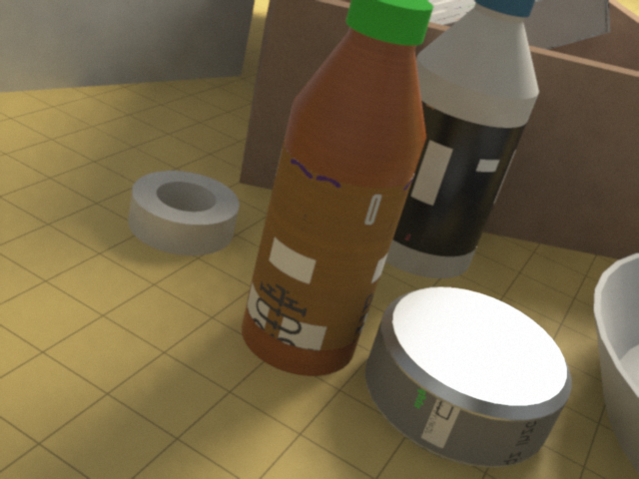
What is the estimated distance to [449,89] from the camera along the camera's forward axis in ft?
1.252

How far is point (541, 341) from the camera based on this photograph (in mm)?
339

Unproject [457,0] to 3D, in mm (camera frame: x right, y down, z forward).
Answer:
(112, -193, 616)

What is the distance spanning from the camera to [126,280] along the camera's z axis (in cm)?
36.4

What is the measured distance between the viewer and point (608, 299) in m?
0.384

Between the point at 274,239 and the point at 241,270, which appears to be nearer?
the point at 274,239

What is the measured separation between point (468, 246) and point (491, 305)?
8.1 centimetres

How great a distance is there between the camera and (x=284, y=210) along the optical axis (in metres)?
0.306

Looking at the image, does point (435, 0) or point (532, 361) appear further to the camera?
point (435, 0)

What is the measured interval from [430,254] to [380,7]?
0.186 m

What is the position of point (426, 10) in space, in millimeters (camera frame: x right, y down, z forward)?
(38, -82, 272)

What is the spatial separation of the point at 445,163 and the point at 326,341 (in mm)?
126

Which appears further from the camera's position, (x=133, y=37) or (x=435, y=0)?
(x=435, y=0)

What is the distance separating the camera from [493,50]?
378 mm

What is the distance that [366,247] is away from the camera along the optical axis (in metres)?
0.306

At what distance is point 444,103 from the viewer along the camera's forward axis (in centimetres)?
38.6

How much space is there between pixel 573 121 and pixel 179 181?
237 millimetres
